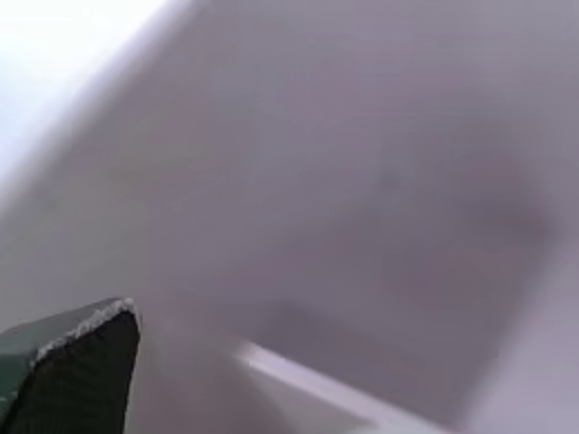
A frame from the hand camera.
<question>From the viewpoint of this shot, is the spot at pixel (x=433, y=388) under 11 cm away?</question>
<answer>Nope</answer>
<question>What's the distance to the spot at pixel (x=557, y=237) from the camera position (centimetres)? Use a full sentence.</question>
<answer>The camera is separated from the spot at pixel (x=557, y=237) by 26.4 cm.</answer>
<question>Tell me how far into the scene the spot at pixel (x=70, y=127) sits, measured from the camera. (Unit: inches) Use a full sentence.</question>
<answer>From the lens, the spot at pixel (x=70, y=127) is about 6.5 in away.</answer>
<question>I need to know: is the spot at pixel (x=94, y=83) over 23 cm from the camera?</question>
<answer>Nope</answer>
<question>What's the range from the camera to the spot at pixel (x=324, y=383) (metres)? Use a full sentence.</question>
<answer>Seen from the camera, the spot at pixel (x=324, y=383) lies at a depth of 0.176 m.</answer>
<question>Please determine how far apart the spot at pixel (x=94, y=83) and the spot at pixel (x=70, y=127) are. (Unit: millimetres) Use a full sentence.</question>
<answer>As the crow flies, the spot at pixel (x=94, y=83) to the spot at pixel (x=70, y=127) is 12 mm.</answer>
